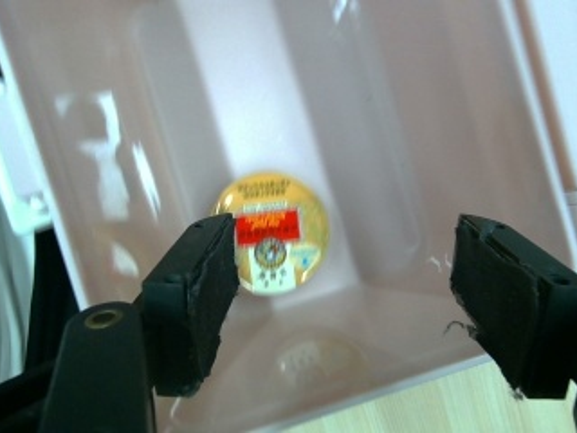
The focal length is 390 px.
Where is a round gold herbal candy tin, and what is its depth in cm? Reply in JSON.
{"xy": [274, 204], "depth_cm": 22.1}
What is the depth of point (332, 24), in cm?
24.5
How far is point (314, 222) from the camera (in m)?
0.223
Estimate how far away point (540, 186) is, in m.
0.134
